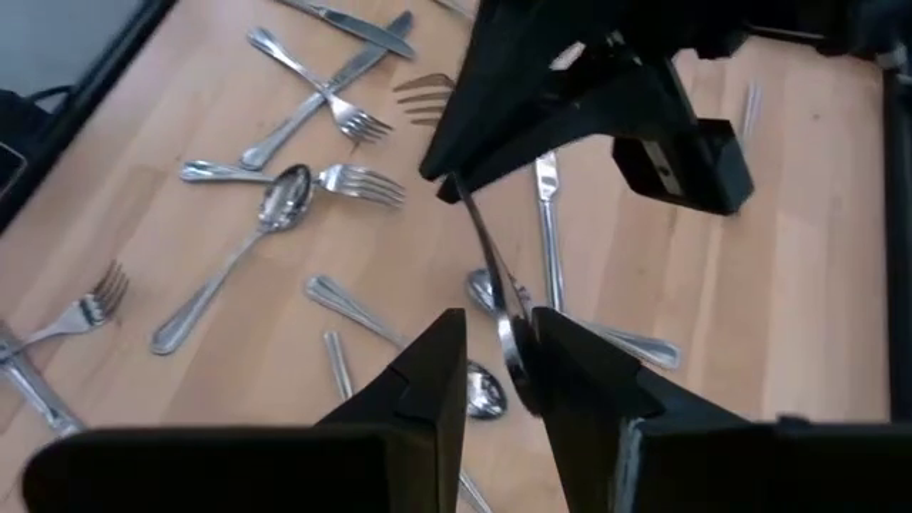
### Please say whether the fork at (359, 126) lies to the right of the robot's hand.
No

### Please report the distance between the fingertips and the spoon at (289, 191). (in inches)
About 12.2 in

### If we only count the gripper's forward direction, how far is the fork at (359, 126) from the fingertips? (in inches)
About 13.2 in

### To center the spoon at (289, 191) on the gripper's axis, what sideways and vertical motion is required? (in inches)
5.7 in to the left; 1.2 in down

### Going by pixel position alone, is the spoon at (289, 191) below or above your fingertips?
Above

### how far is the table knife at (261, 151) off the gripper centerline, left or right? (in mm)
179 mm to the left

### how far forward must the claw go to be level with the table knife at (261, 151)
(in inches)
About 12.3 in

